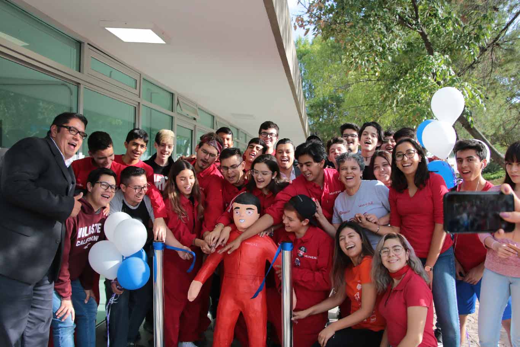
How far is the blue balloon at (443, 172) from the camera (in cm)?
387.3
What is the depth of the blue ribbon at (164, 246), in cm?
277.1
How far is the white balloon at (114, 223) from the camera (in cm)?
274.6
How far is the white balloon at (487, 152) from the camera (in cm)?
320.3
